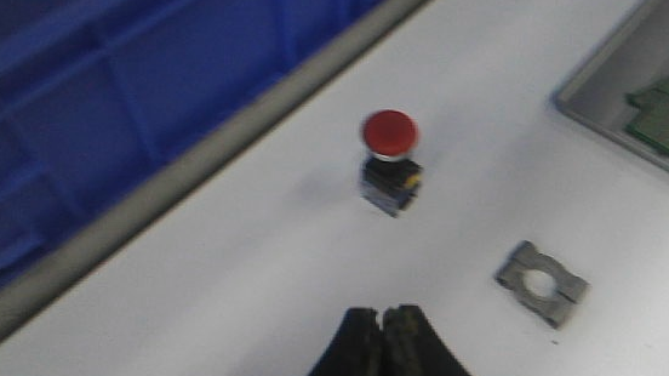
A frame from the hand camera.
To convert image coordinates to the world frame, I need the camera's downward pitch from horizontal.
53°.
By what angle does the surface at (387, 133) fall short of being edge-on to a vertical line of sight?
86°.
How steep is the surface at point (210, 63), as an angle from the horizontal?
80°.
